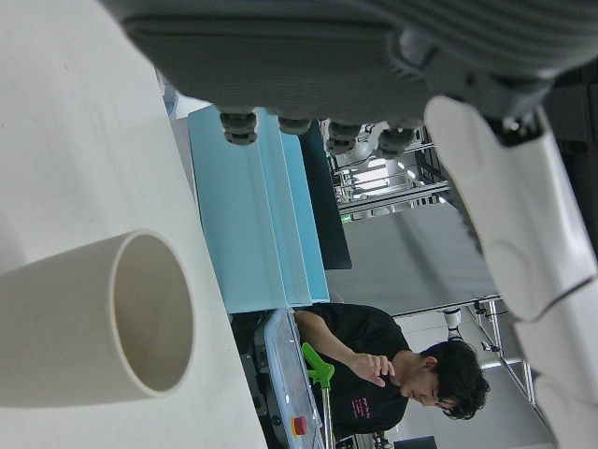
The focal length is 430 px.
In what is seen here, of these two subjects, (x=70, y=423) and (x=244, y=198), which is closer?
(x=70, y=423)

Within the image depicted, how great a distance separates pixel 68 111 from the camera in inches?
13.69

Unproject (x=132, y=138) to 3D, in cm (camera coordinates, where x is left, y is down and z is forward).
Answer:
(17.2, -8.6, 44.2)

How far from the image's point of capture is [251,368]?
0.737 m

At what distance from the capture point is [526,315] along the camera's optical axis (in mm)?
86

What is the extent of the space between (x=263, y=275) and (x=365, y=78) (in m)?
0.527

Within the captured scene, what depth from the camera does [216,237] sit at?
24.22 inches

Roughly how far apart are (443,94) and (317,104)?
2.6cm

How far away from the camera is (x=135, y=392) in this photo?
193mm

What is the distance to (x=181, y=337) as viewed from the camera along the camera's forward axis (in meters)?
0.253

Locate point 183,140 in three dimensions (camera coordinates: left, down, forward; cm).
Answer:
(17.0, -11.9, 62.7)

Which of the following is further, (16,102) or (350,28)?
(16,102)

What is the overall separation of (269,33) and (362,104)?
25mm

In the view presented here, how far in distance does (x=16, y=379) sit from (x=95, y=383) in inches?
1.53

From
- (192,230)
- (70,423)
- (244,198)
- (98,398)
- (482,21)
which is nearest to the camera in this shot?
(482,21)

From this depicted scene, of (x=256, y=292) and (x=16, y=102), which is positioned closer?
(x=16, y=102)

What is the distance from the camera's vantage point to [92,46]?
1.331 ft

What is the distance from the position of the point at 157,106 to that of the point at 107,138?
0.459 feet

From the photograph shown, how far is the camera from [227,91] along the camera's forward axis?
0.089m

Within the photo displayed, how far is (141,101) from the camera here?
484 mm

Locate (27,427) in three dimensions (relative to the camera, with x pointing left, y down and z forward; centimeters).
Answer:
(15.6, 11.7, 24.6)

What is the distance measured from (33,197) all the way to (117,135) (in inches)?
5.62

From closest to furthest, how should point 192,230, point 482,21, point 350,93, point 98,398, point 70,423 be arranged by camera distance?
1. point 482,21
2. point 350,93
3. point 98,398
4. point 70,423
5. point 192,230
